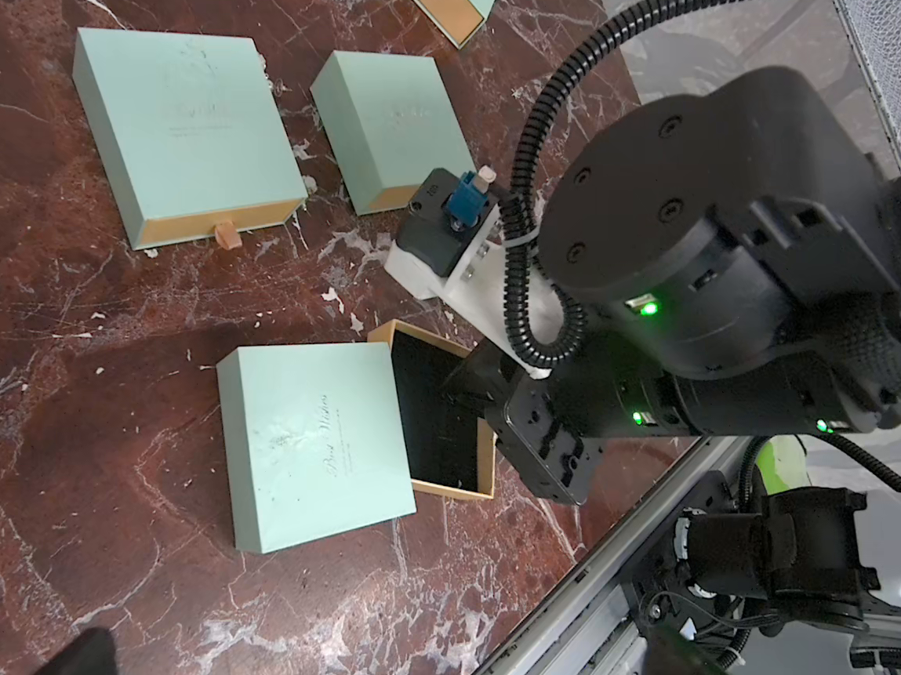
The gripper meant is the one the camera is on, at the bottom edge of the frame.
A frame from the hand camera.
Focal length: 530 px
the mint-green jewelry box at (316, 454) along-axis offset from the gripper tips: 0.156 meters.
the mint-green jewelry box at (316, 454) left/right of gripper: Left.
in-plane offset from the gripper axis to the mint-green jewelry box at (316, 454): Left 0.031 meters and down 0.074 meters.
